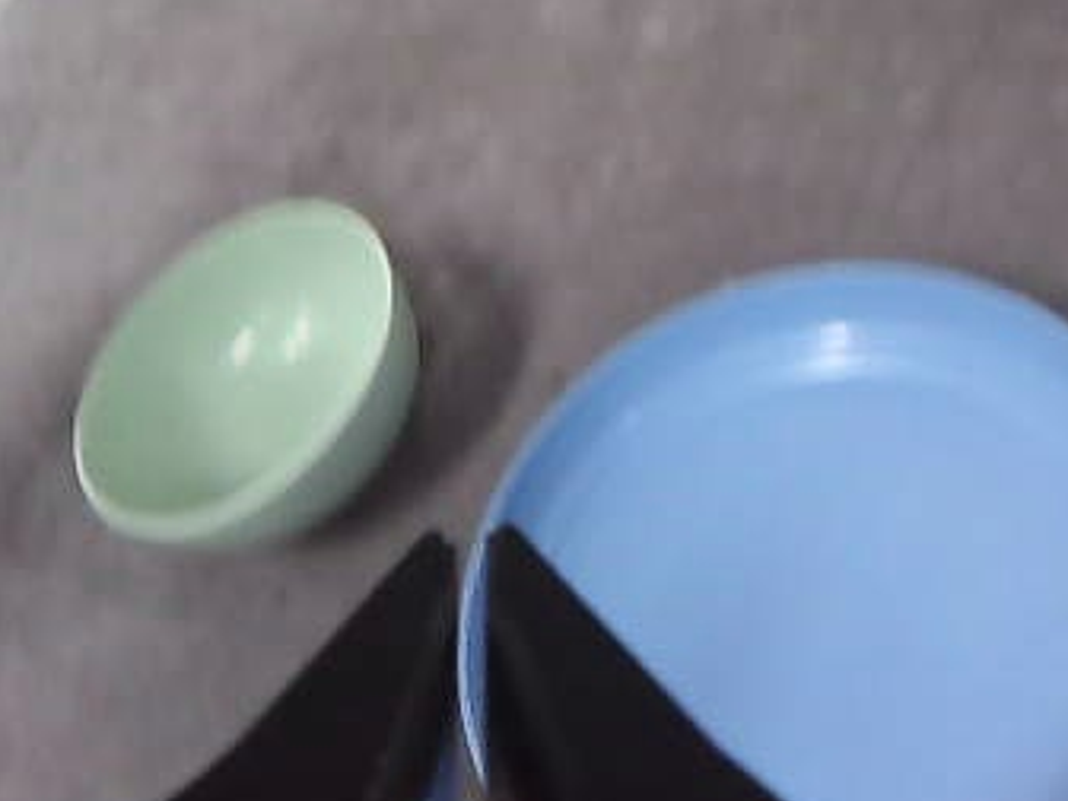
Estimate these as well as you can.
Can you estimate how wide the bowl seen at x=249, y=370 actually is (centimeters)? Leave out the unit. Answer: 13.3
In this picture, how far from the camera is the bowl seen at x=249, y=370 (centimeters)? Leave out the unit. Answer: 56.4
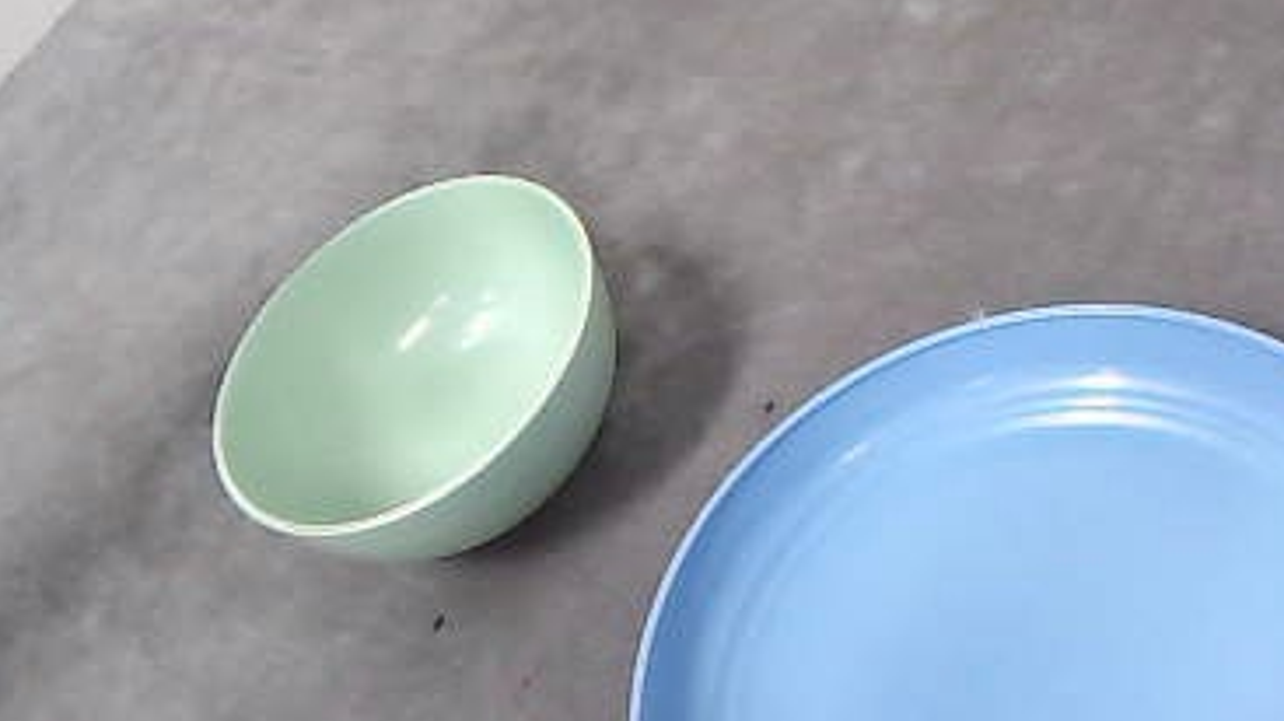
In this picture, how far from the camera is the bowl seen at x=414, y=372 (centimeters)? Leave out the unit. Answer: 55.1
